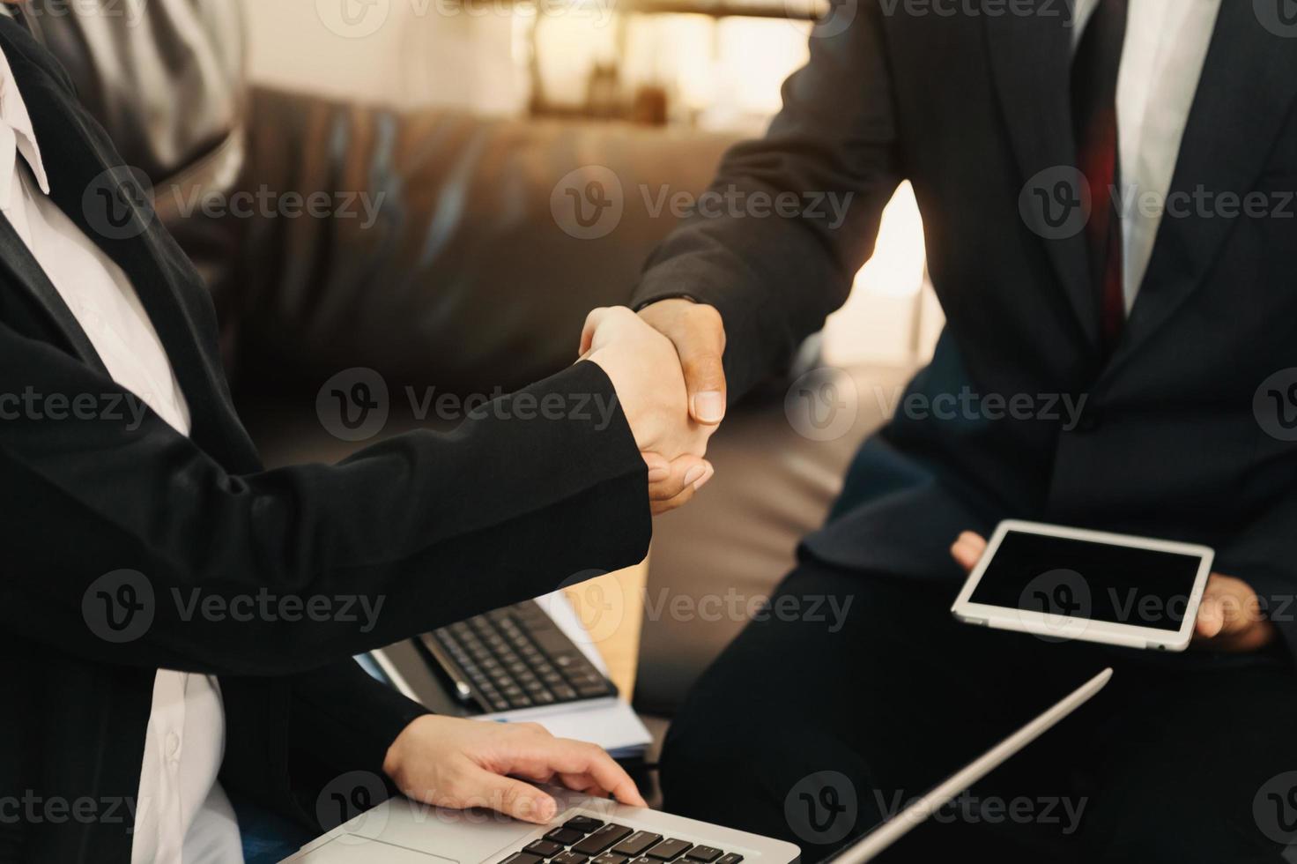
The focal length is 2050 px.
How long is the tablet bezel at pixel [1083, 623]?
At its longest, the tablet bezel at pixel [1083, 623] measures roughly 0.2m.
